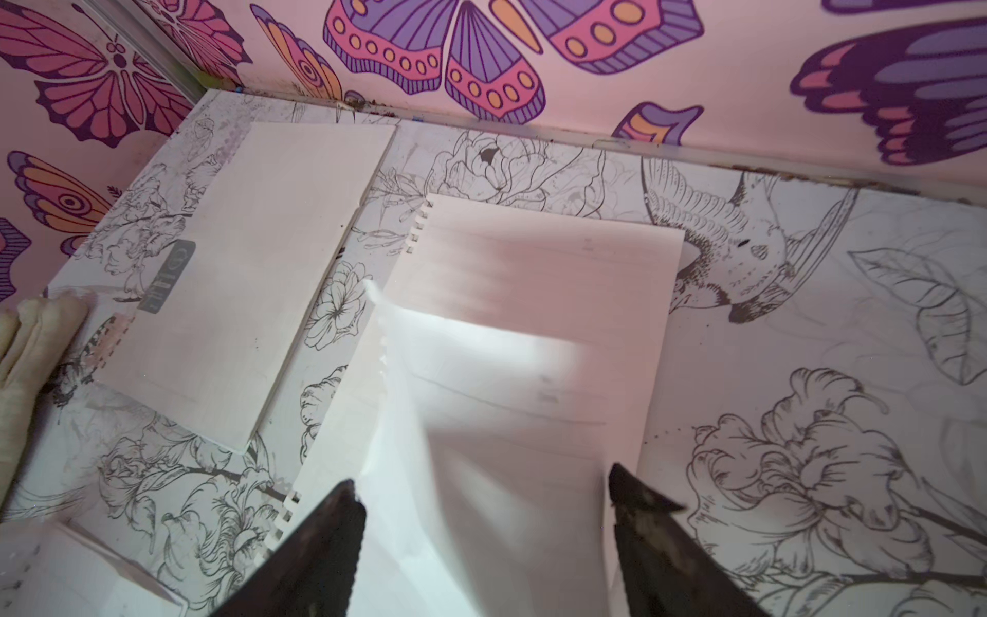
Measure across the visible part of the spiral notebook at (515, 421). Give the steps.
Physical size ≈ 18.0 cm
Edge pixels: (340, 385), (640, 448)
Apparent size = sqrt((640 - 340)^2 + (448 - 385)^2) = 307 px
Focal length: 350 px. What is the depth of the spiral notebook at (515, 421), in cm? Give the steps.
Depth = focal length * physical size / apparent size = 350 * 18.0 / 307 = 20.5 cm
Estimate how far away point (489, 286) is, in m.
0.225
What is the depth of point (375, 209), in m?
0.280
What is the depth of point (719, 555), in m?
0.148
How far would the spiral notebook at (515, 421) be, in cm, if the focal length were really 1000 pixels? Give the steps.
Depth = focal length * physical size / apparent size = 1000 * 18.0 / 307 = 58.6 cm
